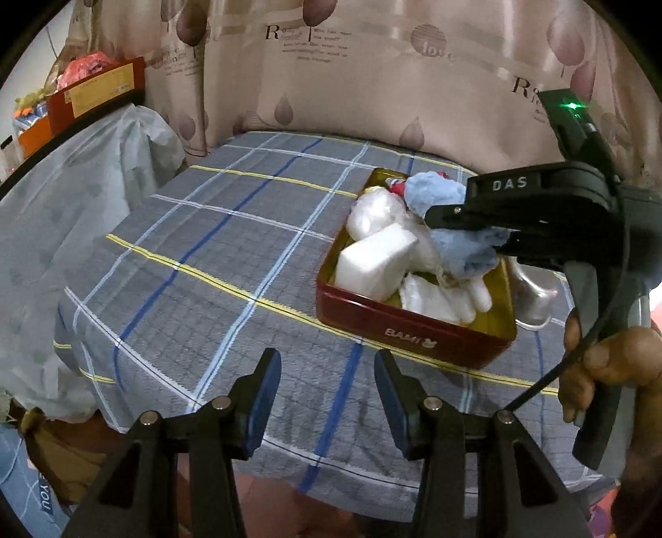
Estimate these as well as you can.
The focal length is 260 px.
Compared with the point at (x=461, y=306), the point at (x=242, y=93) is farther from the lens by 271 millimeters.
The distance of the point at (x=242, y=93) from the point at (x=275, y=192) is about 378 millimeters.
The real-world distance between the point at (x=541, y=280) and the point at (x=166, y=126) is approximately 999 millimeters.
The distance from the camera to the point at (x=275, y=192) is 352 millimeters.
Measured from the camera, the farther of the point at (x=541, y=280) and the point at (x=527, y=197) is the point at (x=541, y=280).
In camera coordinates, the point at (x=166, y=126) has a depth of 582 millimeters.
The point at (x=460, y=388) appears at a camera distance of 184 millimeters.
